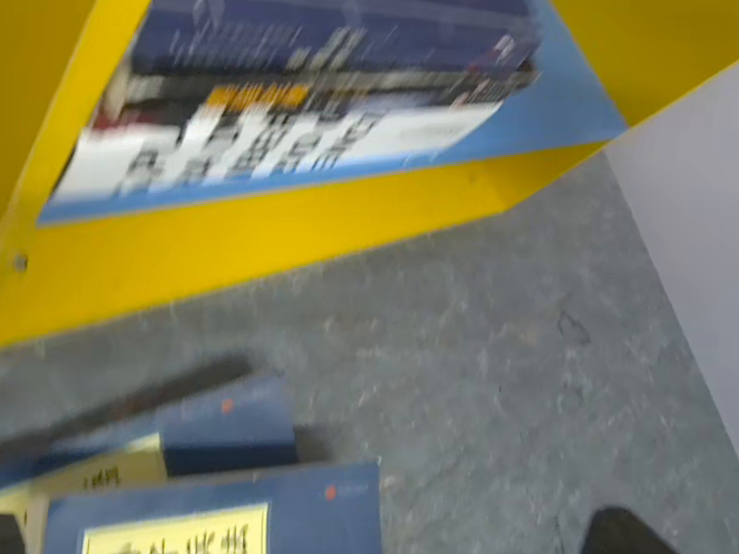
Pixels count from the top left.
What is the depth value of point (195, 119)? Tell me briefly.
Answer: The depth is 17.7cm.
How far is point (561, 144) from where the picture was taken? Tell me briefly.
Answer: 45.9cm, roughly.
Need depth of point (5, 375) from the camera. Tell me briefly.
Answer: That's 28.7cm.
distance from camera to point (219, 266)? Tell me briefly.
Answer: It's roughly 38.0cm from the lens.
